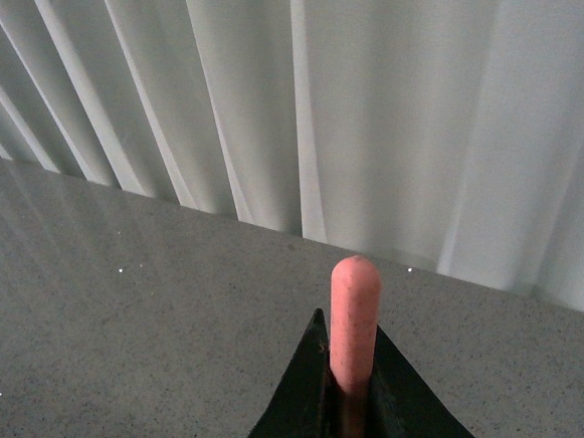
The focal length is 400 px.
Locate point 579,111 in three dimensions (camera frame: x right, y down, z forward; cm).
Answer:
(25.0, -9.4, 34.4)

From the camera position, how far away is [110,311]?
0.522 m

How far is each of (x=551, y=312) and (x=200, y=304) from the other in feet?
1.374

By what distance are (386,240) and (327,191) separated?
4.64 inches

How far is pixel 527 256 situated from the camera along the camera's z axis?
45.0cm

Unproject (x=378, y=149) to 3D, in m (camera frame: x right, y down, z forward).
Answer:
(0.101, -0.082, 0.470)

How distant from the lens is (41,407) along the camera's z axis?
0.424 meters

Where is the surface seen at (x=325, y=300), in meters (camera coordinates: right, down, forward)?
(0.042, 0.103, 0.497)

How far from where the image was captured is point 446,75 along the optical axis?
0.400 metres

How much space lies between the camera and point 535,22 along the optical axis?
0.305m

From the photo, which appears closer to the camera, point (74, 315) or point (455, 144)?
point (455, 144)

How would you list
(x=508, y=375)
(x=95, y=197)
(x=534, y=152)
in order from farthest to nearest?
(x=95, y=197), (x=508, y=375), (x=534, y=152)

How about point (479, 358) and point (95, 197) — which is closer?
point (479, 358)

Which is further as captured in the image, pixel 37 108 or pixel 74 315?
pixel 37 108

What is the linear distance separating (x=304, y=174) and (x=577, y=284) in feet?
1.107

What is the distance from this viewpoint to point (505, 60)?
0.328 metres

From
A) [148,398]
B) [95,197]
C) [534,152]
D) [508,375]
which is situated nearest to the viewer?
[534,152]

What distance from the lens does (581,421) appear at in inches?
13.74

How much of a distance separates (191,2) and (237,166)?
0.207 m

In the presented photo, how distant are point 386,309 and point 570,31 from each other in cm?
32.0

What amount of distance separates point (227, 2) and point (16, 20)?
1.316 feet

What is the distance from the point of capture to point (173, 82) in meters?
0.548

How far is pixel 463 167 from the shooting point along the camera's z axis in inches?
16.03
